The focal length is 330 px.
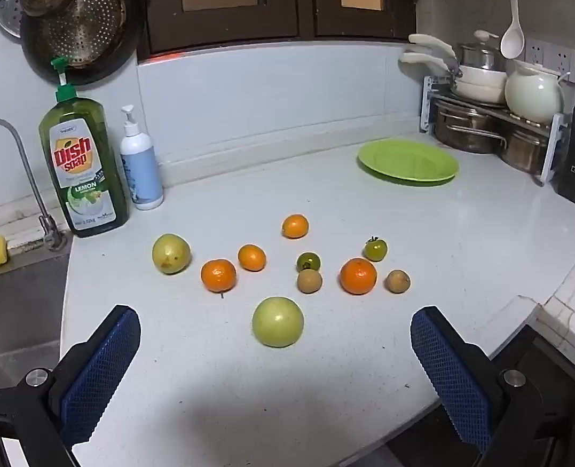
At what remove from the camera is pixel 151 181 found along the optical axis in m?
0.531

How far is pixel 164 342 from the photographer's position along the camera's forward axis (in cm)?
31.7

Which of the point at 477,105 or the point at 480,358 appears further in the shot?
the point at 477,105

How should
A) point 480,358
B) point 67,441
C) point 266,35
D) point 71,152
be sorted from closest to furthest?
point 67,441 < point 480,358 < point 71,152 < point 266,35

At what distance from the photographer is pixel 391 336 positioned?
316 millimetres

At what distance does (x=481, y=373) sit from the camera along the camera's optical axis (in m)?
0.070

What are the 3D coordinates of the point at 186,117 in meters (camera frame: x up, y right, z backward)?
(0.225, -0.197, -0.587)

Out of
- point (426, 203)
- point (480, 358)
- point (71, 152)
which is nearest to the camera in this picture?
point (480, 358)

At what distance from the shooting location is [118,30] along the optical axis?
0.410 m

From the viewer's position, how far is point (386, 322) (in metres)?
0.332

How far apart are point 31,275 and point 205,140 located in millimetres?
427

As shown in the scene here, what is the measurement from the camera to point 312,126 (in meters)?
0.726

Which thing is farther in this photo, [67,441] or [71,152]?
[71,152]

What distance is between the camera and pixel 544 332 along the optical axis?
1.039ft

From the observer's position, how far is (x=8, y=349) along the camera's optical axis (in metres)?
0.316

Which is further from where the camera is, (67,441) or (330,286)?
(330,286)

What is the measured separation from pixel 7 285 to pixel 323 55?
783mm

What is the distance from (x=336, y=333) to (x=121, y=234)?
0.377 metres

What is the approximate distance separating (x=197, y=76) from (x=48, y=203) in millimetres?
387

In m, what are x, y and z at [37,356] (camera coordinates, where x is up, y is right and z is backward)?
(-0.169, -0.325, -0.316)

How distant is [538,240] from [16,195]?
0.959 m

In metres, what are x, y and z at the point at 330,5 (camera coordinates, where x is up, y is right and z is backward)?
(0.547, 0.109, -0.647)

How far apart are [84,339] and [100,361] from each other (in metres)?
0.307
